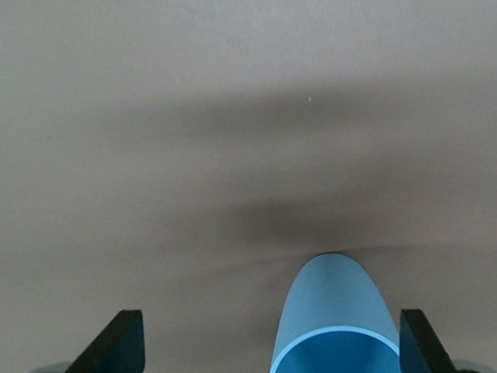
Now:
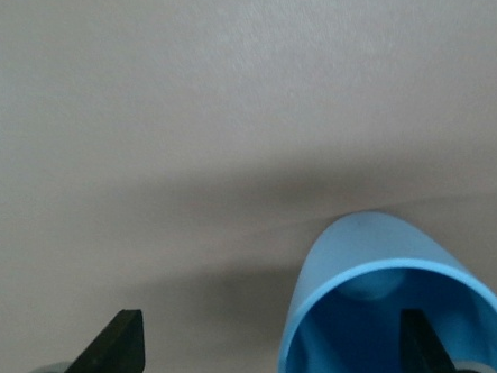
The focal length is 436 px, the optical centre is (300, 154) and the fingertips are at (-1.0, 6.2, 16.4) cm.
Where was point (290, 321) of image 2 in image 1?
[277, 350]
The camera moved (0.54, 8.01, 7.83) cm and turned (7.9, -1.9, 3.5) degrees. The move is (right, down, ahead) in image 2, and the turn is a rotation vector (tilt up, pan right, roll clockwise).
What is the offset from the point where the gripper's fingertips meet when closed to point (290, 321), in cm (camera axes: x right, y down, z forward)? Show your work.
In image 1: (277, 350)
Lens distortion: small
Corrected for the turn = (277, 350) rotated by (-7.9, 1.9, -3.5) degrees = (305, 428)
Shift in y = 428 - 321 = 107 px
Pixels from centre = 428 - 154 = 274 px
Depth = (focal length × move down - pixels from centre × move ahead) / shift = (436 × 8.01 - 274 × 7.83) / 107 = (3492.36 - 2145.42) / 107 = 1346.94 / 107 = 12.6 cm
Right of the camera = (x - centre x) × depth / focal length = (290 - 300) × 12.6 / 436 = -0.3 cm
Down from the camera = (y - centre y) × depth / focal length = (321 - 154) × 12.6 / 436 = 4.8 cm
From the fingertips = (right, down, depth) - fingertips = (-0.3, 4.8, 12.6) - (-1.0, 6.2, 16.4) = (0.7, -1.4, -3.8) cm
Between the fingers? maybe
